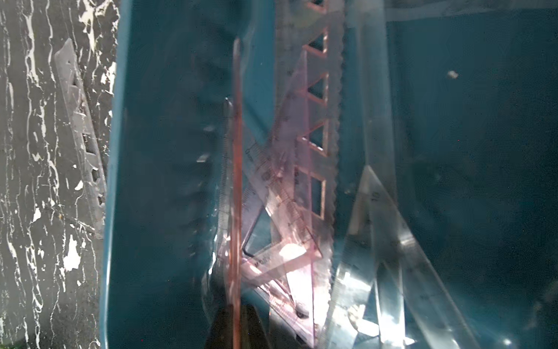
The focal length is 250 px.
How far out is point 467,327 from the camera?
0.111 meters

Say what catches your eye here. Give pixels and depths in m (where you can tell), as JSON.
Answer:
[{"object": "clear set square", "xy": [382, 259]}, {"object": "purple-tinted ruler", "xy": [237, 181], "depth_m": 0.138}, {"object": "purple set square", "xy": [297, 120], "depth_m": 0.125}]

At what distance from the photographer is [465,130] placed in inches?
4.11

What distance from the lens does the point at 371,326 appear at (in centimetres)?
12.2

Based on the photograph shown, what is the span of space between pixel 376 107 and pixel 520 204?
0.187 feet

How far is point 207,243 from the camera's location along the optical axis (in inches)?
5.75

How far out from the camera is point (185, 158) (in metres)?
0.117

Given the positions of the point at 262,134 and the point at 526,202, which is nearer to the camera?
the point at 526,202

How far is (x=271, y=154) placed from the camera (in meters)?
0.131

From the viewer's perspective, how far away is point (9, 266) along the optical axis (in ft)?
0.939

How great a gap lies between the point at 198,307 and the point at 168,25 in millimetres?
144

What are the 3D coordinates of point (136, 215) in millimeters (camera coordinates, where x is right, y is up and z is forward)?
(-62, -16, 99)

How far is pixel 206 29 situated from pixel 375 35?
0.233ft

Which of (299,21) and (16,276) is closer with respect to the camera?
(299,21)

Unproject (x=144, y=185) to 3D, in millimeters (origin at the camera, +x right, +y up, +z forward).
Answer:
(-58, -4, 99)

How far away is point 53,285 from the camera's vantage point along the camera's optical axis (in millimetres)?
243

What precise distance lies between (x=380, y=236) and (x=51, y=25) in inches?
11.93

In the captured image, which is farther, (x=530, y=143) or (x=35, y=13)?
(x=35, y=13)
